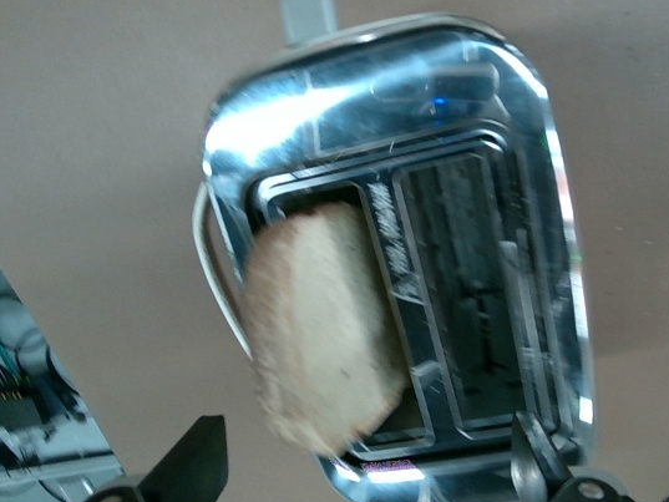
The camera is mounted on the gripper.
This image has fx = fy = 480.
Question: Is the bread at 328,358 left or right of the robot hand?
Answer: Left.

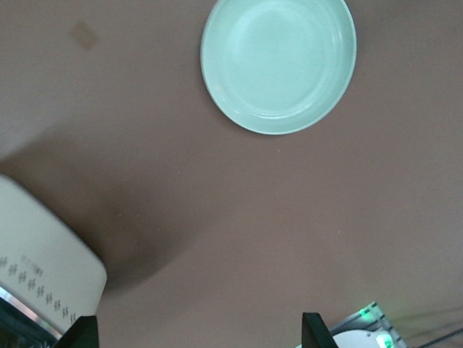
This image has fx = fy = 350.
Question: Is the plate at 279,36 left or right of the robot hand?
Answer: Right.

